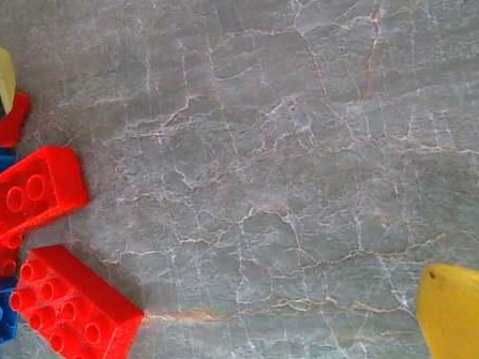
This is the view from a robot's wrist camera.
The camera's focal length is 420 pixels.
Q1. In the camera image, which side of the red lego located at (4, 135), right or left, is the one farther from the gripper?
A. right
B. left
A1. B.

Q2. To slip past the red lego located at (4, 135) without contact, should the gripper travel along the right or left part of the frame?
A. right
B. left
A2. A.

Q3. Would the red block located at (88, 323) be left of centre in a horizontally flipped copy of this image?
A. yes
B. no
A3. B.

